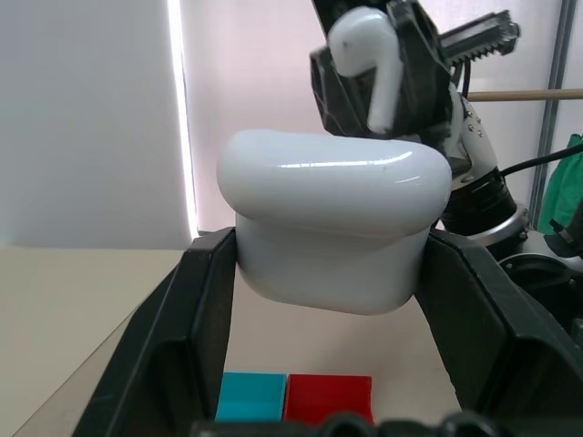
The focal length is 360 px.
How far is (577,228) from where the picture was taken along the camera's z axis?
28.6 cm

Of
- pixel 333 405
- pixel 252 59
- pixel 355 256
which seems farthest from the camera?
pixel 252 59

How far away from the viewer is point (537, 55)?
827 millimetres

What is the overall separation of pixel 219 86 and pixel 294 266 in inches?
33.75

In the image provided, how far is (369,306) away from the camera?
9.4 centimetres

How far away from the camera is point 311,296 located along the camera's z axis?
0.316ft

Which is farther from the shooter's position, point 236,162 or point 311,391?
point 311,391

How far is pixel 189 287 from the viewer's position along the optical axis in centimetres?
6.9

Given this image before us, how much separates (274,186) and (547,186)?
3.107 feet

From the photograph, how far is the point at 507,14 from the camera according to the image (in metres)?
0.179

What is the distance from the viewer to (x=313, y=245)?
3.52 inches

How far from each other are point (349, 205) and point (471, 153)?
0.728 feet

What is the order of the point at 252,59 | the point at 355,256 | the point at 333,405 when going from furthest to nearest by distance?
the point at 252,59, the point at 333,405, the point at 355,256

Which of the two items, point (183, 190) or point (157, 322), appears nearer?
point (157, 322)

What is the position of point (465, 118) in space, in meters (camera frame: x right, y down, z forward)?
(0.120, -0.070, 0.244)

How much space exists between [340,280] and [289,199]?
0.090 ft

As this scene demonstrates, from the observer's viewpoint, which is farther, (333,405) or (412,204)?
(333,405)

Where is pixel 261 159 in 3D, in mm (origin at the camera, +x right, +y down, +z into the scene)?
(-7, -14, 81)

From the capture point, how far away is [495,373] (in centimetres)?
6.4

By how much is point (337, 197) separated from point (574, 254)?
0.301m

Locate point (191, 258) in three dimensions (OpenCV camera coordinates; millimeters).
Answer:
(-22, 9, 81)

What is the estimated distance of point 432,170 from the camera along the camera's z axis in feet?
0.249
